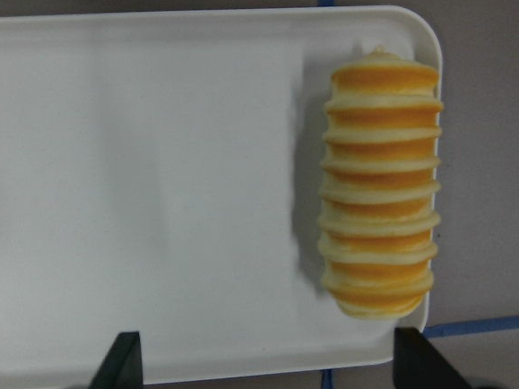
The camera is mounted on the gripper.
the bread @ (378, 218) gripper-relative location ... right 2.4 inches; up 1.5 inches; forward 2.2 inches
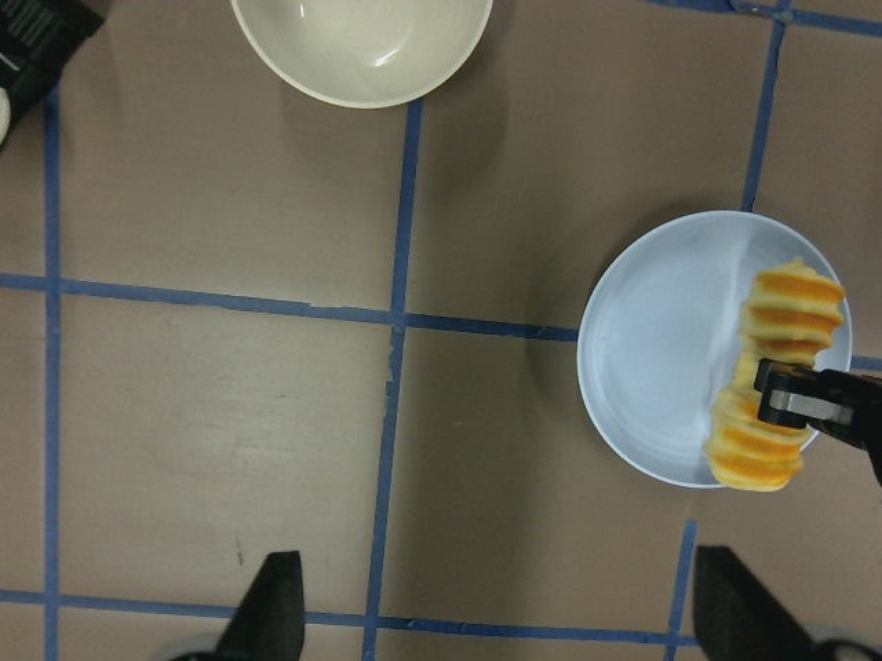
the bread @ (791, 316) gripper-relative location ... right 7.4 inches; up 1.7 inches; forward 8.6 inches
